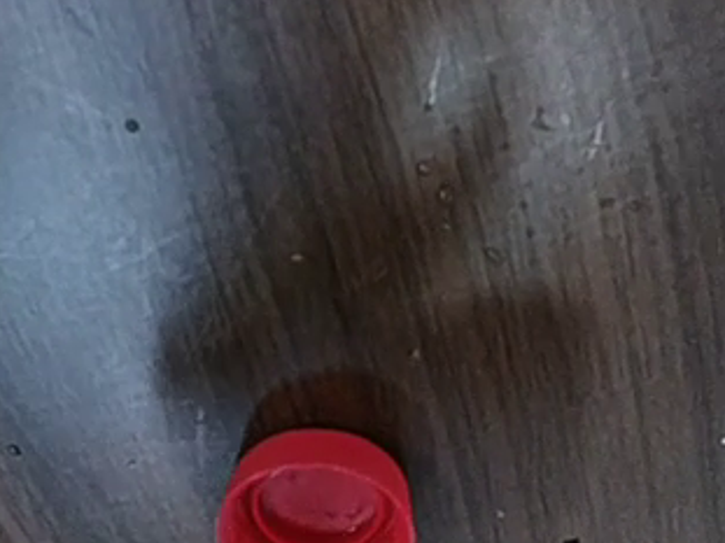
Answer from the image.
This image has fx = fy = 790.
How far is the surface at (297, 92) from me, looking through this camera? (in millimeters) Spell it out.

One hundred seven millimetres.

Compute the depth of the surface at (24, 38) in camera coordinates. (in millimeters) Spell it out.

One hundred three millimetres.

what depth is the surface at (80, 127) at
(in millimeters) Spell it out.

One hundred eight millimetres.

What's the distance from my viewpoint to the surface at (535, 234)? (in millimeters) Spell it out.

One hundred fifteen millimetres.

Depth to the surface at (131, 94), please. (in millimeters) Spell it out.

One hundred seven millimetres.

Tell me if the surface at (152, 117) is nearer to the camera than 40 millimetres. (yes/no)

No.

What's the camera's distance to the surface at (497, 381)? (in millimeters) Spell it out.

One hundred twenty-three millimetres.

